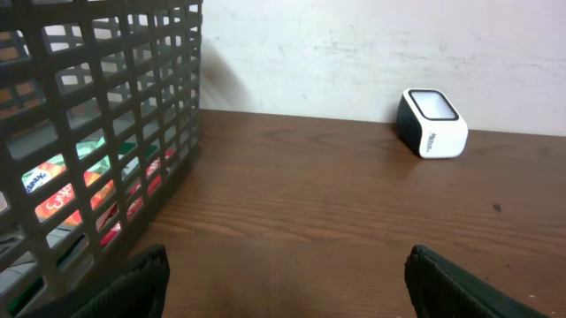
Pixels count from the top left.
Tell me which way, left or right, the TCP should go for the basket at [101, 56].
Left.
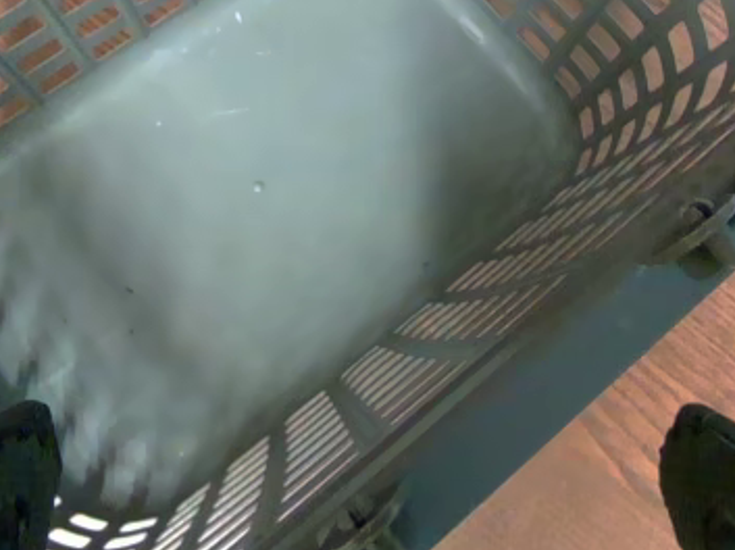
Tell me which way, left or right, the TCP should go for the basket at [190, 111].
Left.
